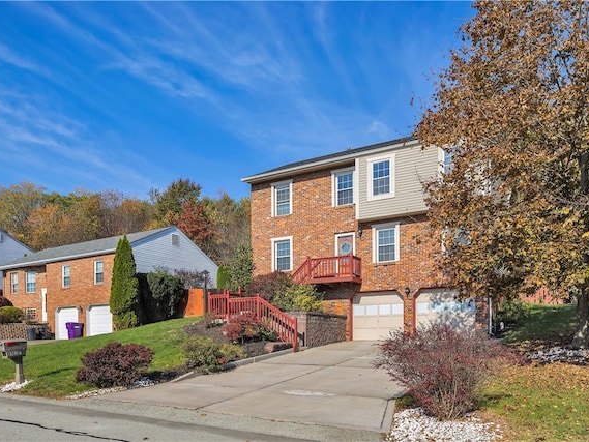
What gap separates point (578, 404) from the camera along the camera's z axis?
8331 mm

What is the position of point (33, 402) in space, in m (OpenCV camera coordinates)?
(-5.38, 3.74, 11.01)

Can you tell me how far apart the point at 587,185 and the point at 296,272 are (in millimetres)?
12607

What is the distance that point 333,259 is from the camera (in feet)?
70.9

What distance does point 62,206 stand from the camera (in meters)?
55.6

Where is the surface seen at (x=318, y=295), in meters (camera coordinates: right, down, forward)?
(0.98, 3.05, 21.63)

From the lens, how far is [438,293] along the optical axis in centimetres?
2001

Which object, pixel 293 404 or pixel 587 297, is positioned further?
pixel 587 297

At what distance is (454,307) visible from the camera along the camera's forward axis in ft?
63.9

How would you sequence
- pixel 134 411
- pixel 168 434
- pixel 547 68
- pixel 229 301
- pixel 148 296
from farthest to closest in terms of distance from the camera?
pixel 148 296 → pixel 229 301 → pixel 547 68 → pixel 134 411 → pixel 168 434

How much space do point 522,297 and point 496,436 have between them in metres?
16.7

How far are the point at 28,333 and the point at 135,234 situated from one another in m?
7.64

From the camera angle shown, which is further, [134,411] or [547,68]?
[547,68]

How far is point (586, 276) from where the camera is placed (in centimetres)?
1024

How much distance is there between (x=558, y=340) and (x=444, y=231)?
15.2ft

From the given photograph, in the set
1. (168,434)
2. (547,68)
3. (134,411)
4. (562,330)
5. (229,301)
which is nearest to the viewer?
(168,434)

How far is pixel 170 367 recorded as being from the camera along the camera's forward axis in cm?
1388

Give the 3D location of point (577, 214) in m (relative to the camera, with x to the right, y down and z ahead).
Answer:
(5.50, -0.12, 10.19)

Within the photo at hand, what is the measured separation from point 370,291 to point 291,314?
4283 mm

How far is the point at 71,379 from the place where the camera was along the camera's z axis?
12916 mm

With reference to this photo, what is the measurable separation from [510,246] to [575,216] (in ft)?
4.34

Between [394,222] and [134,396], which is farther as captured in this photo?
[394,222]

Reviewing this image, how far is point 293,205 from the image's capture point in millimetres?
24036
